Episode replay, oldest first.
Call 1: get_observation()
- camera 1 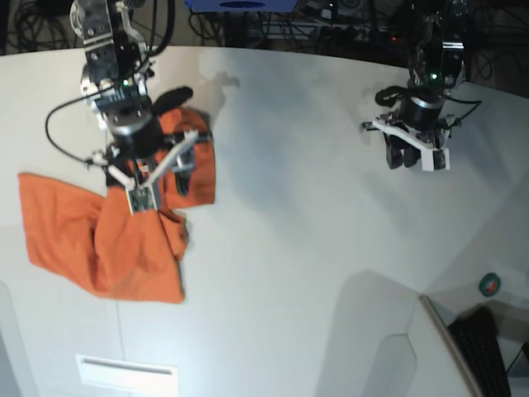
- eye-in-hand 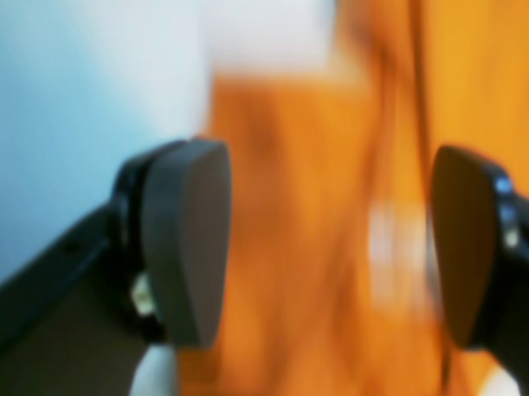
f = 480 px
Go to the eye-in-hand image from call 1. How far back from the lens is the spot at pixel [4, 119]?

approximately 226 mm

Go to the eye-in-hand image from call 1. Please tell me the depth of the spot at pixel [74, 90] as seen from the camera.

approximately 226 mm

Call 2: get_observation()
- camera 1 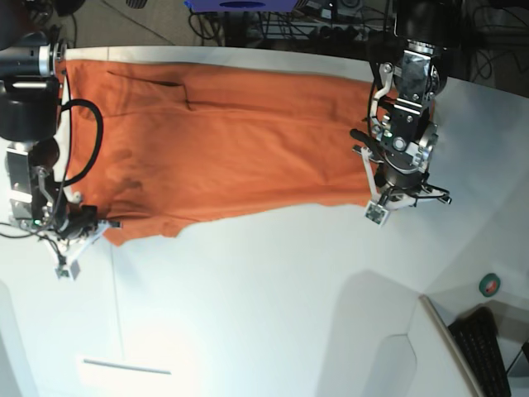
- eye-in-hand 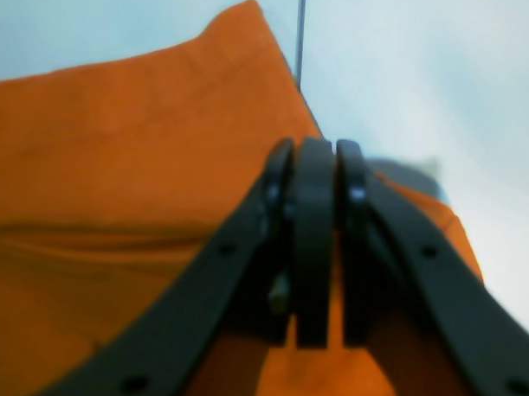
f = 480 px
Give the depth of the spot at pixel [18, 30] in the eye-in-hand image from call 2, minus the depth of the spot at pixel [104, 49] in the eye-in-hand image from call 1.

-68 mm

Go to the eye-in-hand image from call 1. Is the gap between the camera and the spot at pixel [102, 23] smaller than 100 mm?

no

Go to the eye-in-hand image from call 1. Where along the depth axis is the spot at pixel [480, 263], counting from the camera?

approximately 81 mm

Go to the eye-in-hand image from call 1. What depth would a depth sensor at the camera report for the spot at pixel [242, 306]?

approximately 210 mm

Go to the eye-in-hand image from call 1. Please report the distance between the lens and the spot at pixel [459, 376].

approximately 195 mm

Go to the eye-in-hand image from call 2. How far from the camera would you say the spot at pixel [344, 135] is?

approximately 141 mm

